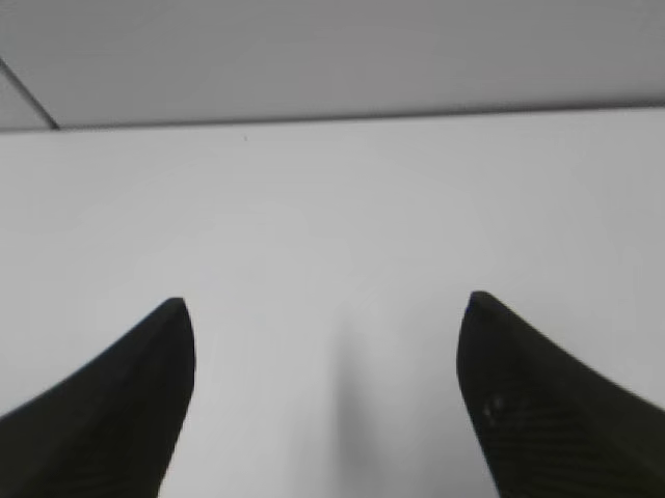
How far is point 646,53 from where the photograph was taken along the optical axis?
0.257 m

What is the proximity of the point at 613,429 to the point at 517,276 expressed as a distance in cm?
19.0

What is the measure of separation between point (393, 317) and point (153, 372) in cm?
16.3

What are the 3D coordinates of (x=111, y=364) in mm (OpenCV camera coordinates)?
(-38, 23, 87)

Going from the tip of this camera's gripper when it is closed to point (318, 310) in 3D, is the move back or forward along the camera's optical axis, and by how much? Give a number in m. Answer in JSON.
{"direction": "forward", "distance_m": 0.124}

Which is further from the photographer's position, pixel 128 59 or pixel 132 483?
pixel 128 59

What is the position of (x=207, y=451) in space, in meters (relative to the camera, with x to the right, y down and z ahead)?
(-0.056, 0.097, 0.225)

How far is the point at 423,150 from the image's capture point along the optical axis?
0.897ft

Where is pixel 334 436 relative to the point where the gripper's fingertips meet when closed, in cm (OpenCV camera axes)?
(0.1, 6.7, 10.7)

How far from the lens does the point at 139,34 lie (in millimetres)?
225

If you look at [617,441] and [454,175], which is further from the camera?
[454,175]

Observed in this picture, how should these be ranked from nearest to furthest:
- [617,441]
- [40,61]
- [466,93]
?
[617,441], [40,61], [466,93]

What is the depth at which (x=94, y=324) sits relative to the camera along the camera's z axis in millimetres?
240

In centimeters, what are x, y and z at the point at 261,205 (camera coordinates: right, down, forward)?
(-3.8, -1.2, 26.1)

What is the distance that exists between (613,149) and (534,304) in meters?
0.099

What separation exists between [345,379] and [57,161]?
0.185 meters

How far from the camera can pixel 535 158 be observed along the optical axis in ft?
0.896

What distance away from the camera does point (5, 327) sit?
9.41 inches

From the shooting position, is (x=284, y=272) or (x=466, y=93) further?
(x=466, y=93)

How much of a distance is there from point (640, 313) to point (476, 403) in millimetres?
180

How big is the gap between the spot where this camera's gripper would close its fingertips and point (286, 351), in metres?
0.124

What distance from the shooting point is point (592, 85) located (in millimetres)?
282

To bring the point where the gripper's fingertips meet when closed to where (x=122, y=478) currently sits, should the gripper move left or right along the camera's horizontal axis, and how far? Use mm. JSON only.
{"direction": "left", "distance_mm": 33}

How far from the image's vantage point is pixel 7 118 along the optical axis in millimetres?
274

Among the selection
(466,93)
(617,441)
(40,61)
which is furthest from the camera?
(466,93)

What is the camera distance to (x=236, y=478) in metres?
0.222

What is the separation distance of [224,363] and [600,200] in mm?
205
